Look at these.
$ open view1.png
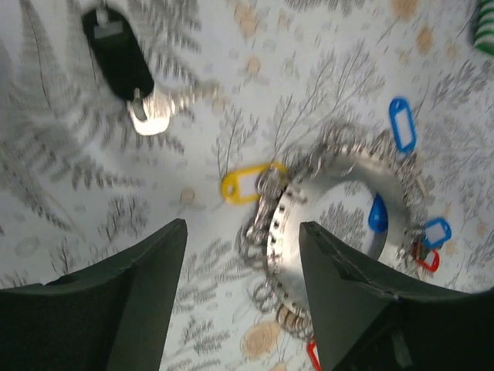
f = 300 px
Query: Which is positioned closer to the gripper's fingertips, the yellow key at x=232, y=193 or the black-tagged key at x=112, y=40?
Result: the yellow key
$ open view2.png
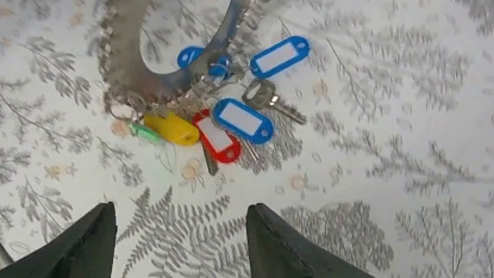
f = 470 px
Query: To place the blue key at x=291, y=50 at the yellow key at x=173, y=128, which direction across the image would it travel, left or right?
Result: left
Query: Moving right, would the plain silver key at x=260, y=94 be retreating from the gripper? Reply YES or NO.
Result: YES
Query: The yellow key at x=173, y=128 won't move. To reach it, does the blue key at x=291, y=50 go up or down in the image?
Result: down
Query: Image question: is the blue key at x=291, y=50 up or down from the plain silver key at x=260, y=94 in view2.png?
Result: up
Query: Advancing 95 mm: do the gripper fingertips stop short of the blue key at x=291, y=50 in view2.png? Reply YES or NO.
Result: YES
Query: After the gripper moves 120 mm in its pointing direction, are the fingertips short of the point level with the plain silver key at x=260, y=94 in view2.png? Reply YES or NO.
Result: YES
